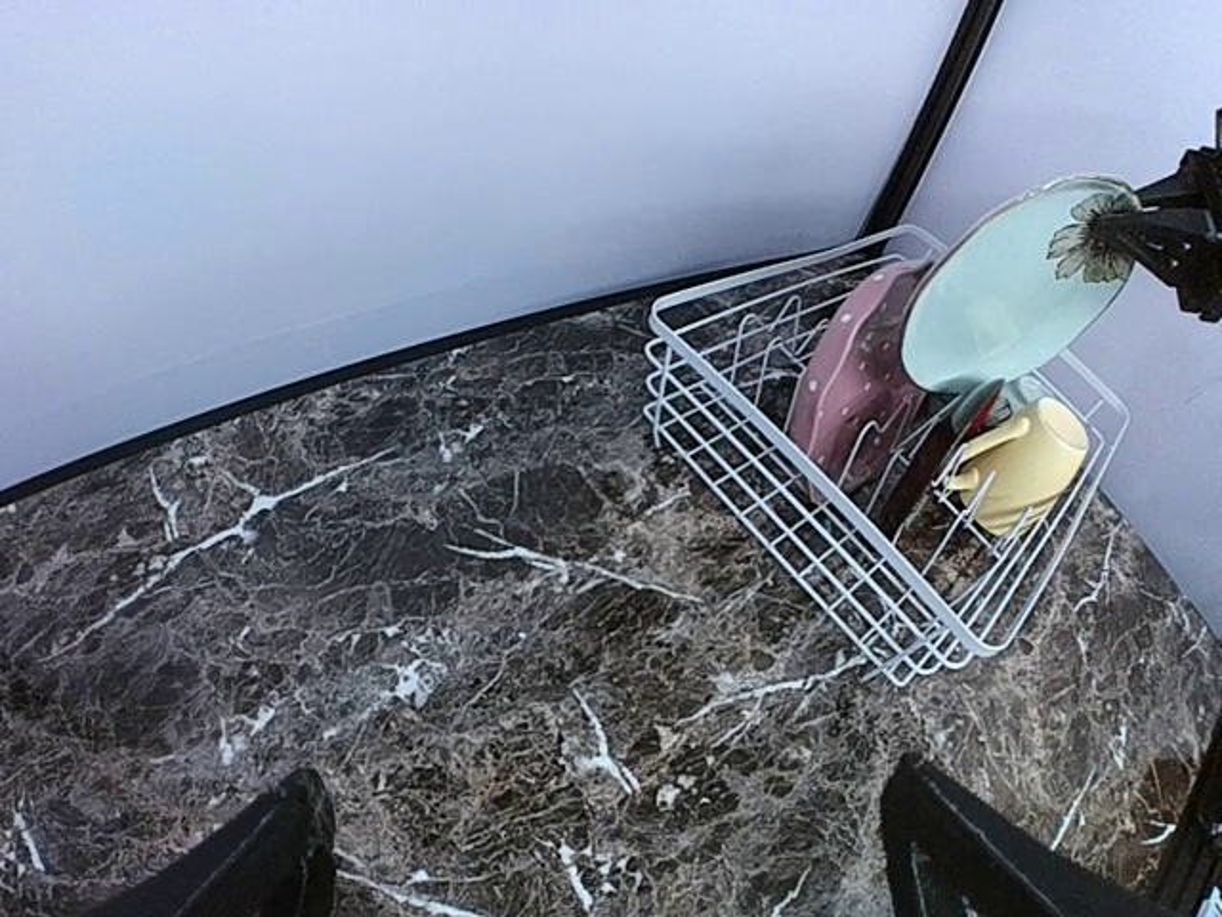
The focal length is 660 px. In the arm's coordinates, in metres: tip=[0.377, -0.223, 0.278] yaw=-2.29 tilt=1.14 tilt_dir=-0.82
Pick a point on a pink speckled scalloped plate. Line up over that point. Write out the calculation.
Pink speckled scalloped plate: pixel (854, 386)
Spot straight below the gripper: (506, 890)
Offset right in the picture ≈ 0.193 m
Offset up in the picture ≈ 0.276 m
Picture right, in the arm's axes = (cos(yaw), sin(yaw)) = (cos(-2.29), sin(-2.29)) = (-0.659, -0.752)
Picture up, in the arm's axes = (-sin(yaw), cos(yaw)) = (0.752, -0.659)
Move = offset right · picture right + offset up · picture up = 0.193 · (-0.659, -0.752) + 0.276 · (0.752, -0.659) = (0.080, -0.327) m
Goal = tip + move = (0.377, -0.223) + (0.080, -0.327) = (0.457, -0.550) m
Length of the move = √(0.080² + (-0.327)²) = 0.337 m
Lined up already (within 0.02 m)? 0.337 ≥ 0.02, so no
